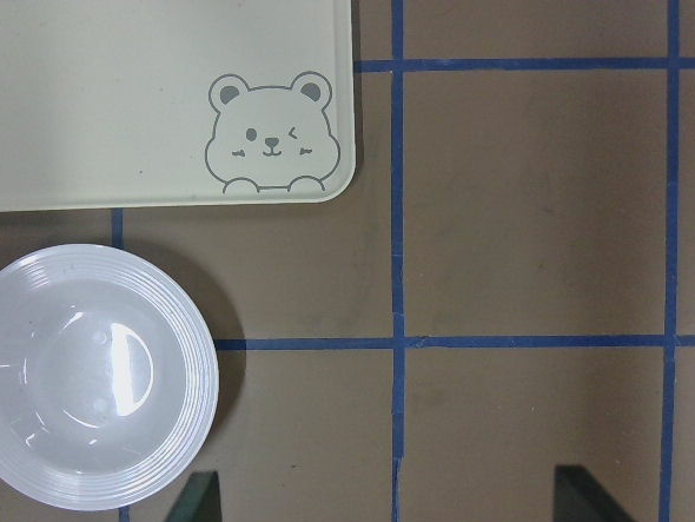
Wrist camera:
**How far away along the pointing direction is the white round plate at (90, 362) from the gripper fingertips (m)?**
0.317 meters

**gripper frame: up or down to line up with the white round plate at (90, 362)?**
down

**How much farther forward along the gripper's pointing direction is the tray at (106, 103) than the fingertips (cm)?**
32.7 centimeters

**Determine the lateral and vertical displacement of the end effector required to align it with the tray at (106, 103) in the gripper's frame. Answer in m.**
left: 0.217 meters, up: 0.184 meters

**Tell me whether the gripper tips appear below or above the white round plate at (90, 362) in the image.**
below

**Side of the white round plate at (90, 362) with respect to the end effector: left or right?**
left

